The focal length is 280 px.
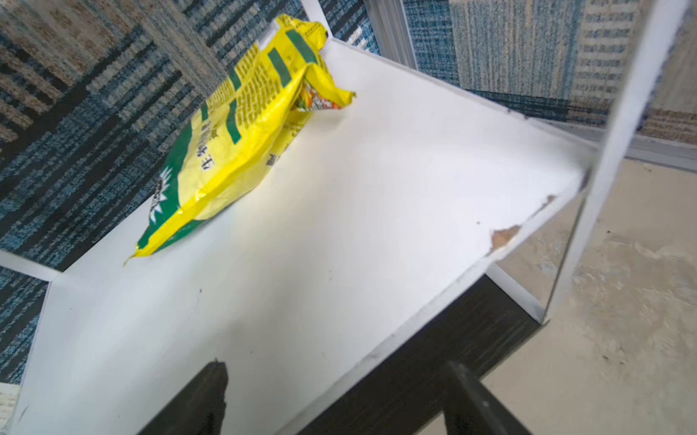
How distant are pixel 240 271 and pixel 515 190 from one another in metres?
0.127

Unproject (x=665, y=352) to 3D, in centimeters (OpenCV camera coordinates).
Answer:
(20.8, 8.3, 19.9)

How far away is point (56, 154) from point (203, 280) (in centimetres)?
20.6

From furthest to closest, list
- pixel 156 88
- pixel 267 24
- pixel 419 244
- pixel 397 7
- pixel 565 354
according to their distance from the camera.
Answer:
pixel 397 7 > pixel 267 24 > pixel 156 88 > pixel 565 354 > pixel 419 244

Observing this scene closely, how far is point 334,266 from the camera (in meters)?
0.122

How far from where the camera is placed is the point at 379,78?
173 mm

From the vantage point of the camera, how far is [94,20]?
0.220 meters

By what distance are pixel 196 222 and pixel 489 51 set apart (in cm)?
37.3

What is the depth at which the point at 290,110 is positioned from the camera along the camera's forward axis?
0.582 feet

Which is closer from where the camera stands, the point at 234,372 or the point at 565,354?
the point at 234,372

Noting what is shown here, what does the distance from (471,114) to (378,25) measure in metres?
0.325

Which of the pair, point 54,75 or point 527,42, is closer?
point 54,75

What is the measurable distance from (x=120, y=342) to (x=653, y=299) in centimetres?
35.0

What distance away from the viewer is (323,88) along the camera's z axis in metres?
0.160

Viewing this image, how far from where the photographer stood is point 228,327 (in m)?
0.131

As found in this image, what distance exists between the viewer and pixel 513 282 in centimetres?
25.1

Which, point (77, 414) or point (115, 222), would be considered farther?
point (115, 222)

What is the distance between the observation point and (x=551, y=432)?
19.7 centimetres

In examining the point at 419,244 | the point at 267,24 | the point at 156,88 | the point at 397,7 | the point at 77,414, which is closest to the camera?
the point at 419,244

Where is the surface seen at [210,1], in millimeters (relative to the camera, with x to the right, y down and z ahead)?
(-133, -194, 268)

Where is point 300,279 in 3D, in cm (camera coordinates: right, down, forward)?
(-2.2, 2.6, 12.7)

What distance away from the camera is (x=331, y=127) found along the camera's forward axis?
0.171 m

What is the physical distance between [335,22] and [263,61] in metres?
0.220
